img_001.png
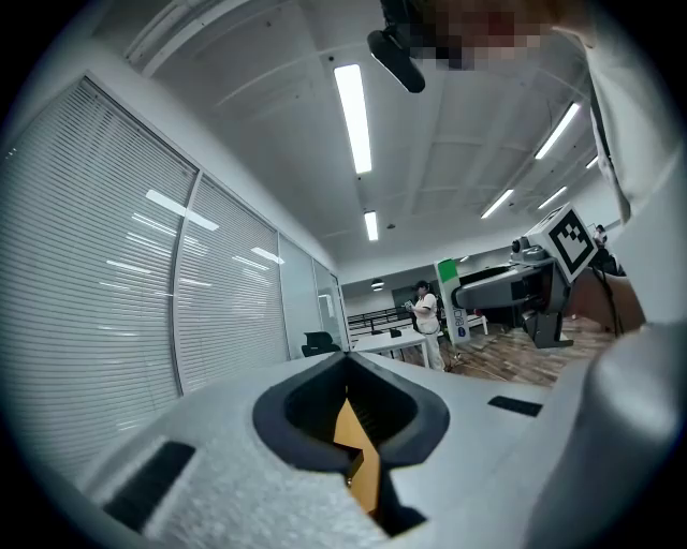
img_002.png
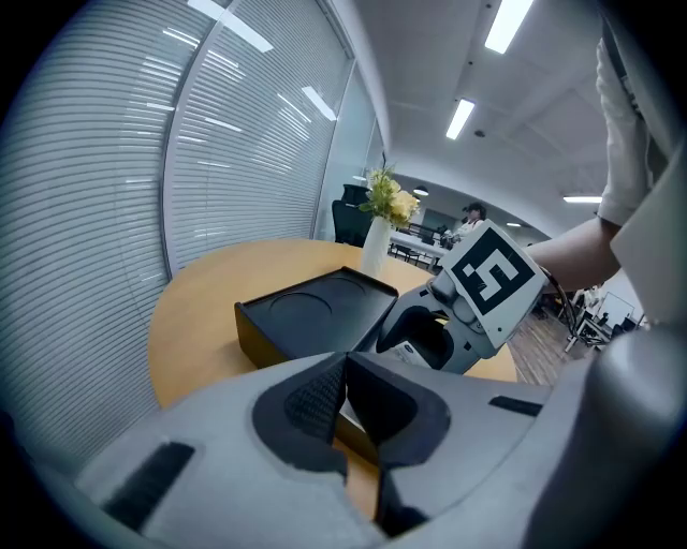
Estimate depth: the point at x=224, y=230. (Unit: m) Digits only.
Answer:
0.61
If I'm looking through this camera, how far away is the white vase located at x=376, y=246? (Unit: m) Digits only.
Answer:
0.45
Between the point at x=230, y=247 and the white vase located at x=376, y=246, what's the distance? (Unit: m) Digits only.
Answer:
0.54
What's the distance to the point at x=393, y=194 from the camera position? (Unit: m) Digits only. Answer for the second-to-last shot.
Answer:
3.50
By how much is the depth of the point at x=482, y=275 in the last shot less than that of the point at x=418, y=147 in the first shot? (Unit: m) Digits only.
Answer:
2.18
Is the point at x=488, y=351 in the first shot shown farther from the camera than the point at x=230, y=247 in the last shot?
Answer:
yes
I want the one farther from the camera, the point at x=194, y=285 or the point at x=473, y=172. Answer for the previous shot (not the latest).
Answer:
point at x=473, y=172
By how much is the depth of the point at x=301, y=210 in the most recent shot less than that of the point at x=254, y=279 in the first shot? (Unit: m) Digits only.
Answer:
0.22
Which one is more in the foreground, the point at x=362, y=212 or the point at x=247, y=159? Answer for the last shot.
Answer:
point at x=247, y=159
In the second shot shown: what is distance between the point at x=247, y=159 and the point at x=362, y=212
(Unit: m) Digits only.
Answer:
0.98
